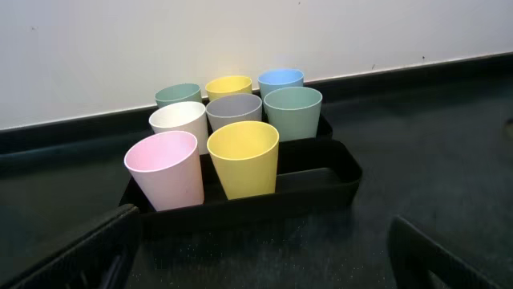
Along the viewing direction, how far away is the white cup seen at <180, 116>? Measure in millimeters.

It's about 357 mm away.

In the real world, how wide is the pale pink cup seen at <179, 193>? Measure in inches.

About 2.6 in.

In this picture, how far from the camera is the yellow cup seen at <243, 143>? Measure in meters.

I'd estimate 0.291 m.

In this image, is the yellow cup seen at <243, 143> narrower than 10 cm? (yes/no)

Yes

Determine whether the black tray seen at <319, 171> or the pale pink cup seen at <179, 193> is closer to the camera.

Looks like the pale pink cup.

